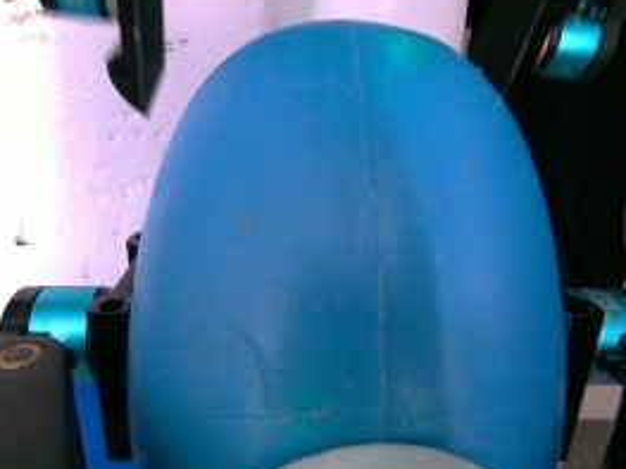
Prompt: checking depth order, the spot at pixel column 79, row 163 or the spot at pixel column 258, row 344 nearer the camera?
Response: the spot at pixel column 258, row 344

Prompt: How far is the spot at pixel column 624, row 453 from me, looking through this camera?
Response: around 0.075 m

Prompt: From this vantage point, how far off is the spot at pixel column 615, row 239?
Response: around 0.392 m

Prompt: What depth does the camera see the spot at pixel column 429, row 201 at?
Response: around 0.068 m

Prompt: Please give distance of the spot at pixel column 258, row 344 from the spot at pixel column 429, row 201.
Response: around 0.028 m

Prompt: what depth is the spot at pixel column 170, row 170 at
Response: around 0.075 m

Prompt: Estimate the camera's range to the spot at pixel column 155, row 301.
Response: around 0.068 m

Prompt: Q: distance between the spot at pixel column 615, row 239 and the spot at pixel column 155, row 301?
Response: around 0.403 m

